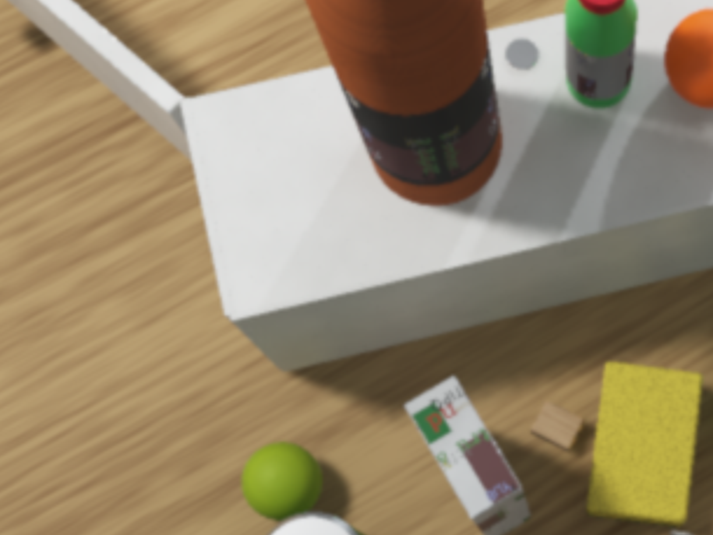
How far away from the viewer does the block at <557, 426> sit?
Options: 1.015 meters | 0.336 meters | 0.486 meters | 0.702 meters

1.015 meters

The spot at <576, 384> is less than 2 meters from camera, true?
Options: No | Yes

Yes

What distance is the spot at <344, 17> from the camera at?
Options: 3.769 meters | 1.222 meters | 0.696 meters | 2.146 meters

0.696 meters

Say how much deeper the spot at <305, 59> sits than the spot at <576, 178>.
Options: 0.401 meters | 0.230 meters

0.230 meters

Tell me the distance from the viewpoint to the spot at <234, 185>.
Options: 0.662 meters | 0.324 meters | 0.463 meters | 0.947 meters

0.947 meters

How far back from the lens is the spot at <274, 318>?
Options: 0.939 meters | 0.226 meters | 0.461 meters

0.939 meters

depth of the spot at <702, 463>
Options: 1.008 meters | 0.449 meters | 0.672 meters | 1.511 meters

1.008 meters

